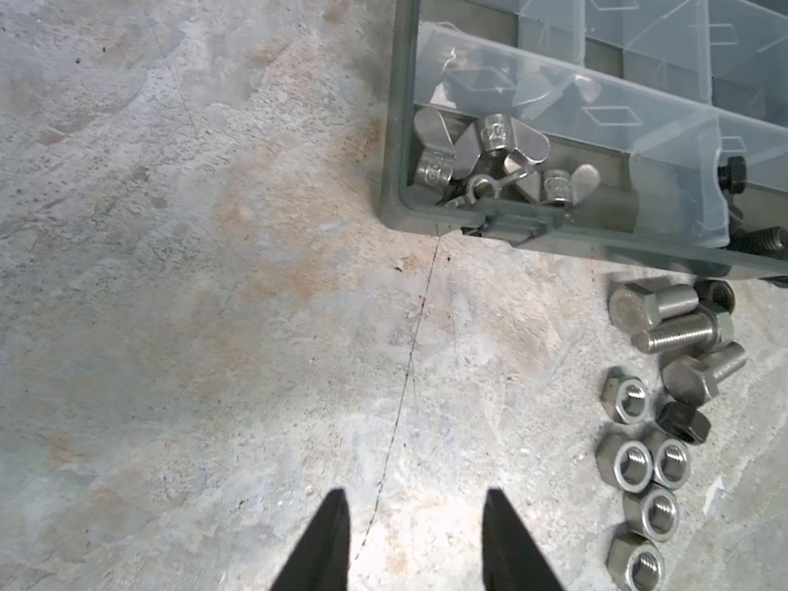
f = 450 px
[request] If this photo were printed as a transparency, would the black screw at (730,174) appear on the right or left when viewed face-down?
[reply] Left.
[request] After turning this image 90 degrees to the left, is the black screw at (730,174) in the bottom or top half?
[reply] Top.
